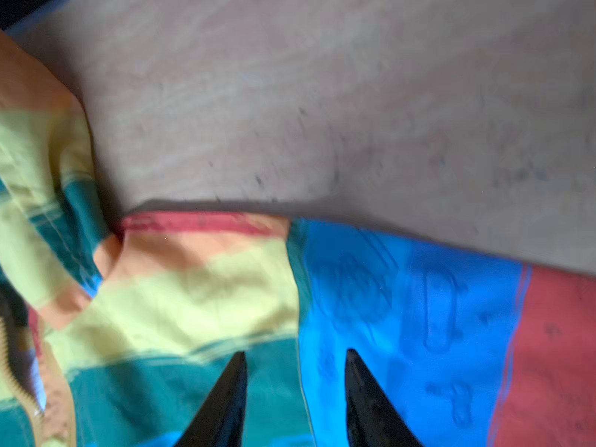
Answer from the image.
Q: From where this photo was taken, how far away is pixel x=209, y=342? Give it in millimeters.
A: Roughly 154 mm
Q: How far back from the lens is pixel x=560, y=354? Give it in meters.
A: Roughly 0.123 m
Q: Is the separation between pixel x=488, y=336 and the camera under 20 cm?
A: Yes
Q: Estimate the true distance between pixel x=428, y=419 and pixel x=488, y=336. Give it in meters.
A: Roughly 0.049 m
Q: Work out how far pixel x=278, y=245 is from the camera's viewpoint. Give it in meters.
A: Roughly 0.148 m
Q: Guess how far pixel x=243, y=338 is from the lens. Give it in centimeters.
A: Roughly 15.2 cm
